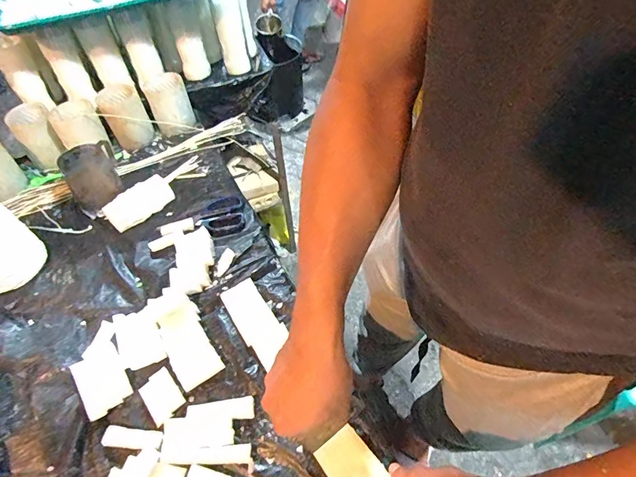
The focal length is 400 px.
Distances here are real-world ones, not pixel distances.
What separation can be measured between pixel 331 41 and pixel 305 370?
271.4 centimetres

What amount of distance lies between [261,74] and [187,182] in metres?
0.369

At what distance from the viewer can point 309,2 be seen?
7.793ft

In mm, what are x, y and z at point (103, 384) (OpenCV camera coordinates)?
(-314, 214, 575)

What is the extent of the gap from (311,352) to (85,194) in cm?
61.0

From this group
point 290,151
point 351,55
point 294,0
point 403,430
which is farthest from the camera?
point 294,0

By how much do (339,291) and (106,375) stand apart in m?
0.433

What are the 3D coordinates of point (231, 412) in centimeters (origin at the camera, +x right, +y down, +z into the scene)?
(-11.9, 23.9, 54.4)

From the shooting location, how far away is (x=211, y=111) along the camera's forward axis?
1141 mm

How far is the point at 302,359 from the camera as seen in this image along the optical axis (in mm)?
359

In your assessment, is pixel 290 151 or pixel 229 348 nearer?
pixel 229 348

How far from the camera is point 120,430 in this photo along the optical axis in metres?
0.534

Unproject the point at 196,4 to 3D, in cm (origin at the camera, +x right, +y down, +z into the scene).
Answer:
(-28.4, -54.7, 92.2)

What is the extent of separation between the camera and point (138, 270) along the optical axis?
709 mm

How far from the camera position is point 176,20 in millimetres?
923

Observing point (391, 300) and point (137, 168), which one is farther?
point (137, 168)

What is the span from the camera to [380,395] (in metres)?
1.280

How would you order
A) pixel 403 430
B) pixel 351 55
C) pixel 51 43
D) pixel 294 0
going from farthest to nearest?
pixel 294 0 → pixel 403 430 → pixel 51 43 → pixel 351 55

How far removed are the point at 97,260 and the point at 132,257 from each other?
6.8 cm

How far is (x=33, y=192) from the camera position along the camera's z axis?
833mm

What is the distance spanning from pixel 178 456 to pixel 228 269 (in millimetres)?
293

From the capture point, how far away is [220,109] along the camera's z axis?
109.2 centimetres
